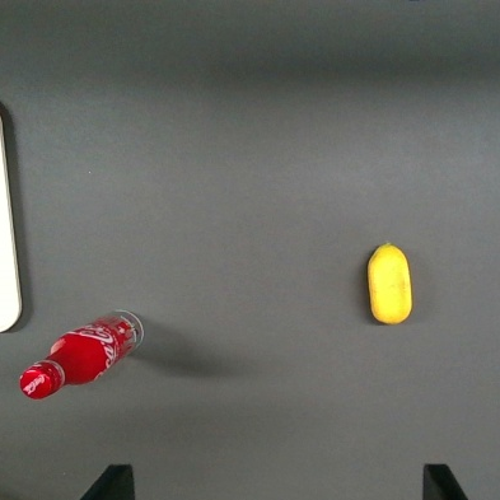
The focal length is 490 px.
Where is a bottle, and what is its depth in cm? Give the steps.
Pixel: (89, 349)
Endpoints: (69, 331), (92, 380)
Apparent size = √((92 - 69)² + (380 - 331)²) = 54 px
Actual size ≈ 5.1 cm
Depth = focal length · actual size / apparent size = 490 · 5.1 / 54 = 46.3 cm
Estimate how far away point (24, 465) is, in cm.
60.6
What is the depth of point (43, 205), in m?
0.55
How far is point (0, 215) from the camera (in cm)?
55.1
